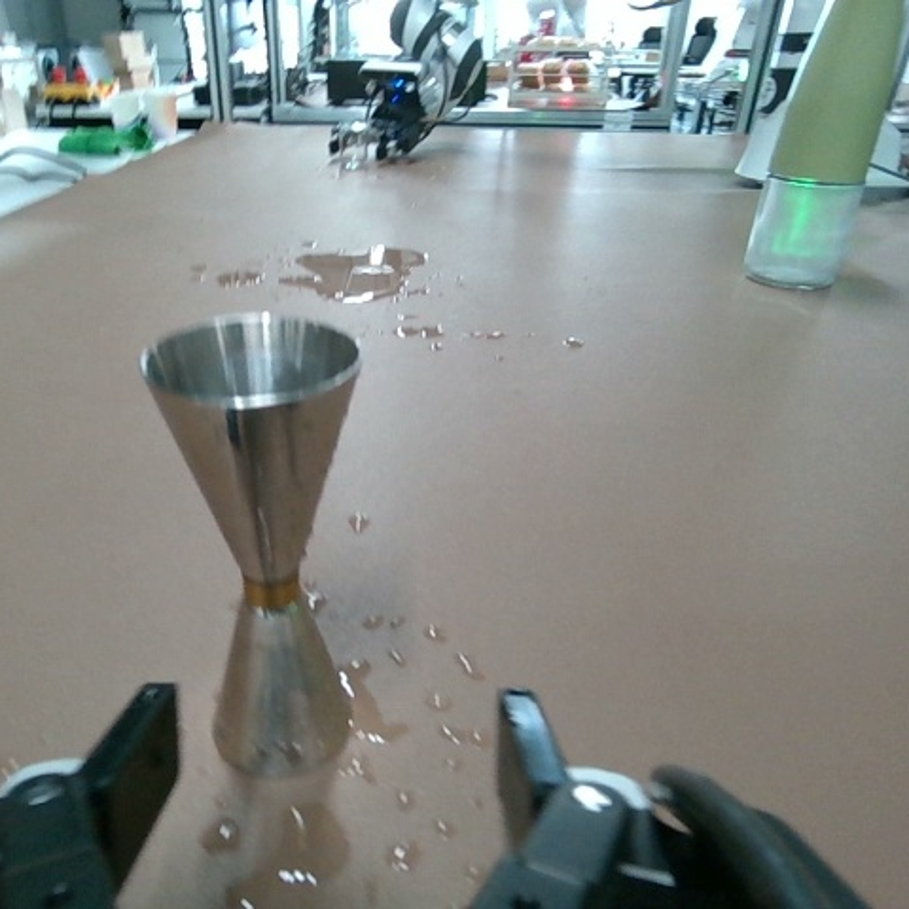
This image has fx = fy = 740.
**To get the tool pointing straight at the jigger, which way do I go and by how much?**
left by 1.8 centimeters and up by 4.3 centimeters

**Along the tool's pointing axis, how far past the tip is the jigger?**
1.2 centimeters

